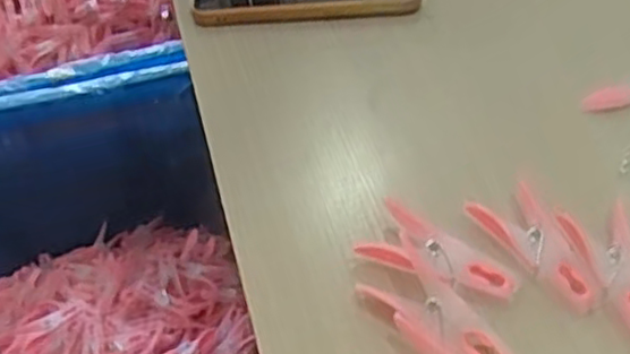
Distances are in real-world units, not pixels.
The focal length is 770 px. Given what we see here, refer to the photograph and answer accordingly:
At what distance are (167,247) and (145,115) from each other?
0.615 ft

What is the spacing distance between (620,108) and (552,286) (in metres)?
0.148

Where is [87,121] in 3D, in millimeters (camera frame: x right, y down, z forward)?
(-305, -74, 1040)

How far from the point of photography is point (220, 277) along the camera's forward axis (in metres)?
0.936

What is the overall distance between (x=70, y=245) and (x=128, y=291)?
0.276 metres

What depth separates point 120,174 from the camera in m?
1.100

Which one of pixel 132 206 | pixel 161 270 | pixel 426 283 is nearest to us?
pixel 426 283

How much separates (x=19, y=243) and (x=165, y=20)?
0.397 m

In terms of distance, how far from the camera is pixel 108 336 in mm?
858

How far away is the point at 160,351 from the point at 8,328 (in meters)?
0.182

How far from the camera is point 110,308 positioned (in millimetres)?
903

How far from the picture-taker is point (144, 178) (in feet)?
3.637

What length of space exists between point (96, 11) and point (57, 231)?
0.328 metres

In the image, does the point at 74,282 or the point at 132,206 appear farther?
the point at 132,206

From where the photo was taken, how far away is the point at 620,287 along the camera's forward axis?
0.352 meters

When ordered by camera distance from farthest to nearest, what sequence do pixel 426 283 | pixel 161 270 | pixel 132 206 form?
pixel 132 206
pixel 161 270
pixel 426 283

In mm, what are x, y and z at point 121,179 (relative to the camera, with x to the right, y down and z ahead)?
(-276, 4, 1105)

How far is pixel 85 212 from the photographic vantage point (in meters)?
1.126

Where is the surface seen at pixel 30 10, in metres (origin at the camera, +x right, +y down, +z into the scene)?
(-0.403, -0.235, 1.103)

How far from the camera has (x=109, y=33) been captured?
3.749 feet

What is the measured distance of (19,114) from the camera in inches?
39.94
